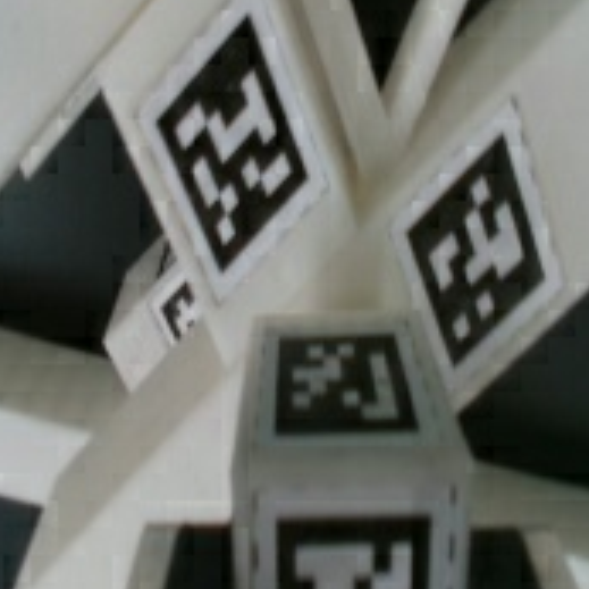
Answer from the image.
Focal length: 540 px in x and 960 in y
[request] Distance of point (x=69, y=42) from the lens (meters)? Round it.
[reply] approx. 0.10 meters
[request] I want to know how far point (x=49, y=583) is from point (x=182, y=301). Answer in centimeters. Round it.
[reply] approx. 7 centimeters
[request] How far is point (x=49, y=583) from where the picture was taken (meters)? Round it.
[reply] approx. 0.13 meters
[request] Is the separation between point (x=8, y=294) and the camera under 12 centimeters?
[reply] no
